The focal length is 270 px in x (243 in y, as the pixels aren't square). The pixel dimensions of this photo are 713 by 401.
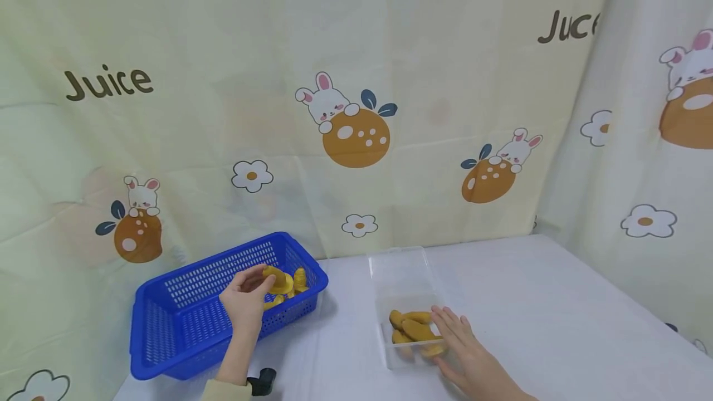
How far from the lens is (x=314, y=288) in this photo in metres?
0.548

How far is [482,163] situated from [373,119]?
28.8 centimetres

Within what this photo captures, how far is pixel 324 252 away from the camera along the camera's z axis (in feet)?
2.476

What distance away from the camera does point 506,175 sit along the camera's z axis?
640 mm

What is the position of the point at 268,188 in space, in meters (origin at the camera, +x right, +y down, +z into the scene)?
(-0.180, -0.032, 0.644)

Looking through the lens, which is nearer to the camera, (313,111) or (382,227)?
(313,111)

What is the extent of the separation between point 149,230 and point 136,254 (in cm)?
6.3

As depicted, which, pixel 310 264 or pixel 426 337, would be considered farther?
pixel 310 264

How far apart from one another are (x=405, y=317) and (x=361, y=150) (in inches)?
14.42

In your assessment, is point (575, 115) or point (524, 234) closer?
point (575, 115)

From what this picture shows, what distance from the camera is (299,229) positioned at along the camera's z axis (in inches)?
27.87

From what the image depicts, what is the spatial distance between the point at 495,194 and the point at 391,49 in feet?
1.463

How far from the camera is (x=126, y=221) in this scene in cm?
55.9

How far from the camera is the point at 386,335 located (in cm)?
52.8

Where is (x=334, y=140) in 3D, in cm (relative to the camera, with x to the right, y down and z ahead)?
(-2.0, -13.3, 54.4)

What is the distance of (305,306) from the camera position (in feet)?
1.857

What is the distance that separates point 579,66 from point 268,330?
2.796 ft

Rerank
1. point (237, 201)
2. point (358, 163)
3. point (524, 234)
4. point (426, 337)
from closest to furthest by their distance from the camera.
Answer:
1. point (426, 337)
2. point (358, 163)
3. point (237, 201)
4. point (524, 234)

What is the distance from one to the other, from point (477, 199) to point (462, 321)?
0.344 metres

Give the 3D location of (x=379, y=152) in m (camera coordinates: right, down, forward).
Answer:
(0.070, -0.110, 0.561)

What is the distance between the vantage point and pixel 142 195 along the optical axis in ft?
2.014

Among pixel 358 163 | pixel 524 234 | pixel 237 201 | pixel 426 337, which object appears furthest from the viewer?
pixel 524 234

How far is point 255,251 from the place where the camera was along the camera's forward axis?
2.352ft
